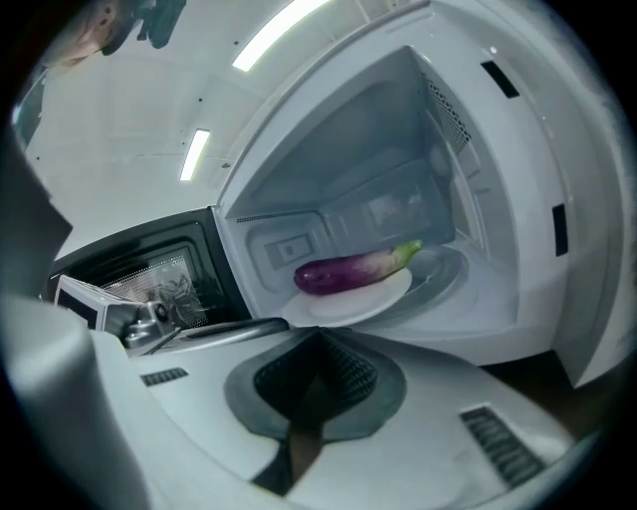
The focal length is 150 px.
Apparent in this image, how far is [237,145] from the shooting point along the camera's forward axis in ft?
8.435

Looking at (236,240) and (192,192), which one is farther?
(192,192)

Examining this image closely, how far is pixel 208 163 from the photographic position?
264.7 cm

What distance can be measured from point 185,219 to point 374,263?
0.273 m

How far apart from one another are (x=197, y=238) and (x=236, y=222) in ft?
0.216

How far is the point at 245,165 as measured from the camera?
143 millimetres

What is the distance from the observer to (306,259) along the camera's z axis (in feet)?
1.185

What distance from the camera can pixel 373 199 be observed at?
0.321m

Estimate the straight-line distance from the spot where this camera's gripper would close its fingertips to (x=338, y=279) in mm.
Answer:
82

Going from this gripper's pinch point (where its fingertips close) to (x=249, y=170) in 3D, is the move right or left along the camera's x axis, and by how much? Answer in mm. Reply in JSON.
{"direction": "left", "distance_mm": 69}

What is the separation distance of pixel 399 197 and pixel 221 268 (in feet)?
1.181

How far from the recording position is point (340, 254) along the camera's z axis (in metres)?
0.418

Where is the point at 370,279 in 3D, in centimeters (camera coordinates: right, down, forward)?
(5.7, 3.0, 16.0)

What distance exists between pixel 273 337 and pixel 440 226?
1.108 feet

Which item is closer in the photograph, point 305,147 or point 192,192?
point 305,147

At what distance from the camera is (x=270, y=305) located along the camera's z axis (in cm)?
23.9

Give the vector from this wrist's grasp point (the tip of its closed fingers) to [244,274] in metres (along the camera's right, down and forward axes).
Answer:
(-0.112, -0.018, 0.114)

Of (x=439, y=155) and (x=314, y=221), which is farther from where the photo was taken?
(x=314, y=221)

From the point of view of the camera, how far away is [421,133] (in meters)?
0.138

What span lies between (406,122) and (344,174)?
0.149m

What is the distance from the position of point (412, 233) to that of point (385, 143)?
204 millimetres

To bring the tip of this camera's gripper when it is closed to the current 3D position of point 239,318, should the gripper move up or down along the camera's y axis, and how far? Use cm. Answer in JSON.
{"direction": "down", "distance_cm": 5.1}

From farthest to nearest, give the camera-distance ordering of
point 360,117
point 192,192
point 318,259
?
point 192,192 → point 318,259 → point 360,117

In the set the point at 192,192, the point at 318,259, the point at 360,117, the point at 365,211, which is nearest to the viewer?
the point at 360,117

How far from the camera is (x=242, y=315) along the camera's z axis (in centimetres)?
21.2

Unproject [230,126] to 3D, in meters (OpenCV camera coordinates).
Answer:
(-1.663, -2.348, 2.060)

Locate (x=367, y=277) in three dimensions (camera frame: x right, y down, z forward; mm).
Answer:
(53, 28, 161)
